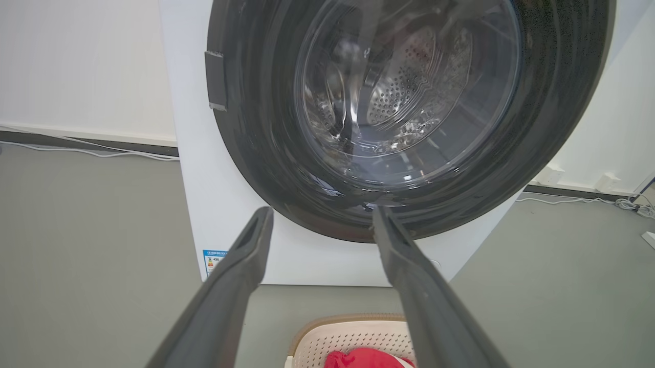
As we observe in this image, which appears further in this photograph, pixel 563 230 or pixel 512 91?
pixel 563 230

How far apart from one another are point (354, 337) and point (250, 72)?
44.3cm

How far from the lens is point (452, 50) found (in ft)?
1.128

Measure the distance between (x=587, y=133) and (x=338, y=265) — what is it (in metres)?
1.460

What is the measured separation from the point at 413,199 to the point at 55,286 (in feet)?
2.462

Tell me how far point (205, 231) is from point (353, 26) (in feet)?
1.313

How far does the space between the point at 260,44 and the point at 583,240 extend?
4.729 ft

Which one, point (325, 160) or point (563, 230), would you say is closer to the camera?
point (325, 160)

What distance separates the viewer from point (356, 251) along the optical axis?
526mm

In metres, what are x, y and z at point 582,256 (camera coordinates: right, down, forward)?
(1.003, 0.243, 0.936)

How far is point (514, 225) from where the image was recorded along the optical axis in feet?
3.350

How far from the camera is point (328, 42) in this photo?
1.004ft

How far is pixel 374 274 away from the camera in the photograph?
582 mm

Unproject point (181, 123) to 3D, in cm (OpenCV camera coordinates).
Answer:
(-19.6, -9.7, 33.7)

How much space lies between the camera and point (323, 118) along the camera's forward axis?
371mm

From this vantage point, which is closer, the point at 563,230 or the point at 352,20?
the point at 352,20

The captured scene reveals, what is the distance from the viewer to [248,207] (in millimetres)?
430

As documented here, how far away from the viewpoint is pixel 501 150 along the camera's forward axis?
39.9 centimetres

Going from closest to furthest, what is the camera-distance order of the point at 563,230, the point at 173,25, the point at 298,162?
the point at 173,25
the point at 298,162
the point at 563,230

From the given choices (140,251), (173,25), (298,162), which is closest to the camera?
(173,25)

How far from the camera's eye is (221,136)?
32.7cm

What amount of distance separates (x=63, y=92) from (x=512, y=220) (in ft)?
6.145

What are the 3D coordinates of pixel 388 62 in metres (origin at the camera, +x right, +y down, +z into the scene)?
(0.085, -0.181, 0.342)
